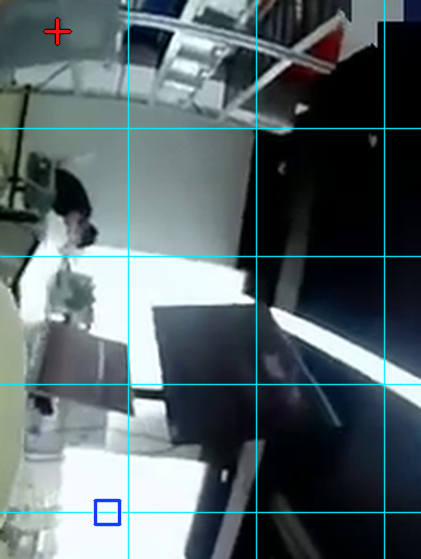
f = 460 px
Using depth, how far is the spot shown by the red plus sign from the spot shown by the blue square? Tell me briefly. Around 5.34 m.
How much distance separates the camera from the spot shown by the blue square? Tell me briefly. 4.98 m, roughly.
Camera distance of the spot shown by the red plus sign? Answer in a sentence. The spot shown by the red plus sign sits about 1.03 m away.
